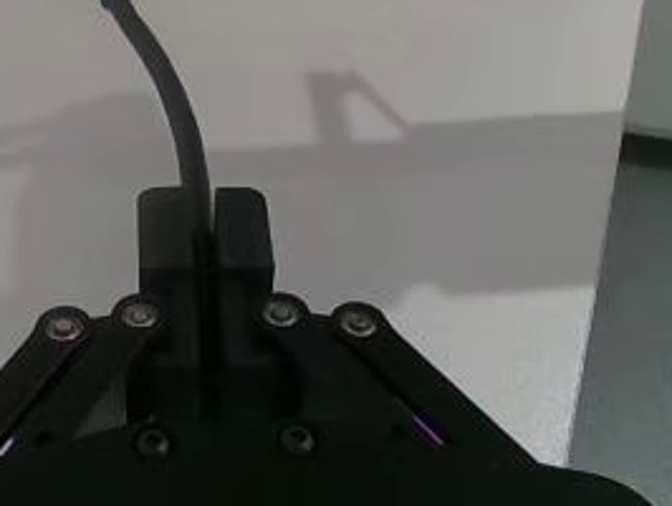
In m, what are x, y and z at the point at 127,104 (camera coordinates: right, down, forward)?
(-0.072, -0.051, 0.338)

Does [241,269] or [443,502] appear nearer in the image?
[443,502]

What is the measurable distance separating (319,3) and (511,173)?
0.10 m

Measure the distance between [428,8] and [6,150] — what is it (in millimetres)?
168

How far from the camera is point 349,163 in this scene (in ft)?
1.10

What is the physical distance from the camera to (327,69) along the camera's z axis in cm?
35.8

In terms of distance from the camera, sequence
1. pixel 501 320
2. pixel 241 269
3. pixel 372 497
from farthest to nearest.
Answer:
pixel 501 320 > pixel 241 269 > pixel 372 497

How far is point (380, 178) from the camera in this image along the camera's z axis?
333 millimetres

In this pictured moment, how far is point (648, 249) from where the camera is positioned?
1.25 metres

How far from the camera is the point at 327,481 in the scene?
0.11 meters

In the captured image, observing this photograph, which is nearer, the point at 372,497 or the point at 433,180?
the point at 372,497

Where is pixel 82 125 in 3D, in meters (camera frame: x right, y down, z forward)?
(-0.087, -0.043, 0.331)

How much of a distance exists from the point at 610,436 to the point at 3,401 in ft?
3.39

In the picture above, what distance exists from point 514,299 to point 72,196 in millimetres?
141

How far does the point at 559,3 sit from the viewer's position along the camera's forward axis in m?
0.40

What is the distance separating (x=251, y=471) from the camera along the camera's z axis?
0.11m

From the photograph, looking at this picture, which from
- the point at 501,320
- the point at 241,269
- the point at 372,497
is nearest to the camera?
the point at 372,497

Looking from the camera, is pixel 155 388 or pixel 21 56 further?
pixel 21 56

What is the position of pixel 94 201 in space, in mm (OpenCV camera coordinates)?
(-78, -17, 315)

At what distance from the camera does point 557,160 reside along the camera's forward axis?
1.145 ft

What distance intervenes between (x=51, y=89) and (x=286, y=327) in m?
0.22

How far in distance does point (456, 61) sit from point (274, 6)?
71mm

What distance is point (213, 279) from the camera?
16.1 centimetres
